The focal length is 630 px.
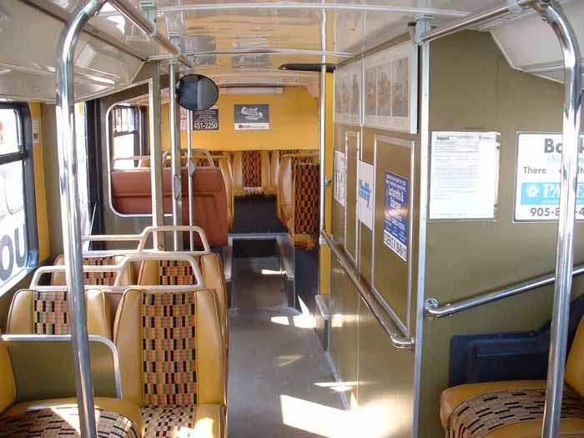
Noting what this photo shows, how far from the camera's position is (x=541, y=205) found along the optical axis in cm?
255

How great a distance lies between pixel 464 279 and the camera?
8.43ft

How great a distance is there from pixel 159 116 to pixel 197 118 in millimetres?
4713

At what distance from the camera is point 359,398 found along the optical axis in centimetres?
369

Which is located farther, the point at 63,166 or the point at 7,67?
the point at 7,67

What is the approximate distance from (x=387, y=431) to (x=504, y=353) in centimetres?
77

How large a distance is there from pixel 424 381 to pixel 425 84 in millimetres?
1227

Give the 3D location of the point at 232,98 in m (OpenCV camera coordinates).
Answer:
(-0.86, -1.73, 9.02)

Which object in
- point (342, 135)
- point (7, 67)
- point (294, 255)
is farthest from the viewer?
point (294, 255)

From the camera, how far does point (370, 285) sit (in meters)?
3.39

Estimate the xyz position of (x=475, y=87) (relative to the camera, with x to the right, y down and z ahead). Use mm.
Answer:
(708, -510, 2424)

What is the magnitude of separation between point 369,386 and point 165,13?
2193 millimetres

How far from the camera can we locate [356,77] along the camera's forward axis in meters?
3.63

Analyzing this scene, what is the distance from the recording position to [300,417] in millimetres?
3934

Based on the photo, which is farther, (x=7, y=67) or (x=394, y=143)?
(x=394, y=143)

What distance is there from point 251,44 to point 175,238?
148cm

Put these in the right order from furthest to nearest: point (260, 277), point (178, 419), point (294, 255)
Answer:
point (260, 277) → point (294, 255) → point (178, 419)

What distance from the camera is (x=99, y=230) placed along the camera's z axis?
4.98 metres

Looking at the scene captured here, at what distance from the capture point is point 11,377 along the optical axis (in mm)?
2459

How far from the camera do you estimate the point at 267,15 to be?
99.7 inches

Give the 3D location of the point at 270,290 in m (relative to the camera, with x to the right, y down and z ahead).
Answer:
(-0.23, 0.77, 6.69)

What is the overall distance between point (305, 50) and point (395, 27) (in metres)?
1.30
